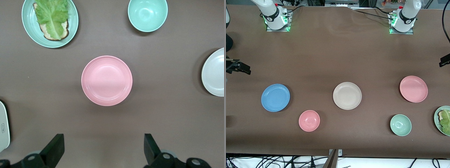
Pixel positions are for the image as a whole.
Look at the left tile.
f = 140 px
After going 680 millimetres forward, am I still short of the pink plate at (107, 80)? Reply YES or NO.
NO.

